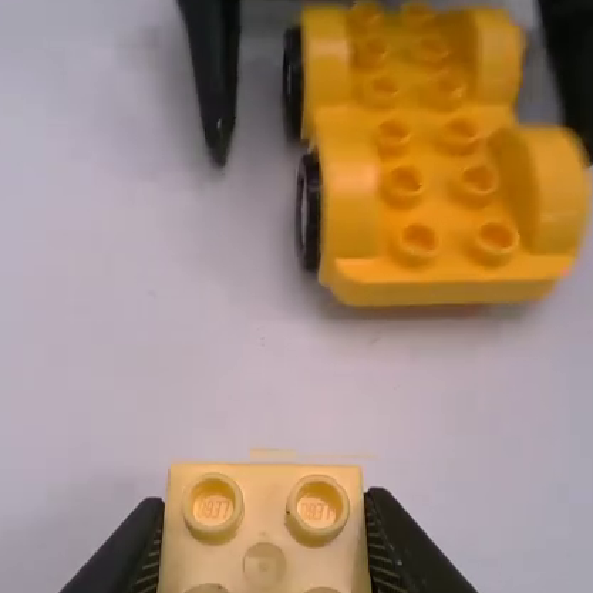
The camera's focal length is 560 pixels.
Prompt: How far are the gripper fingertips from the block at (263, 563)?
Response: 0.013 metres

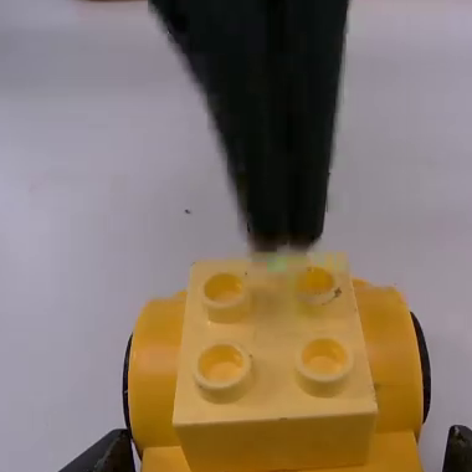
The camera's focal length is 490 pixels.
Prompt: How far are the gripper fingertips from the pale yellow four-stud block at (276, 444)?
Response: 0.018 metres

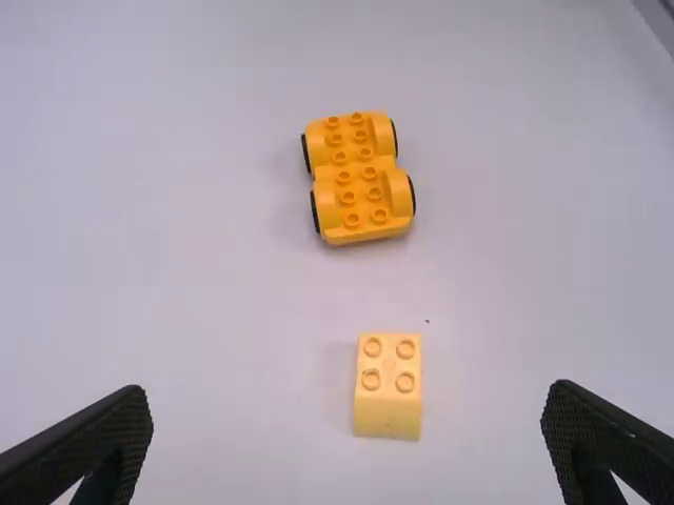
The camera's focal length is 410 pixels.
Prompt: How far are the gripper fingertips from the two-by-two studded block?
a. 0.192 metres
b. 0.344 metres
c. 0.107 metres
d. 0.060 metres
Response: c.

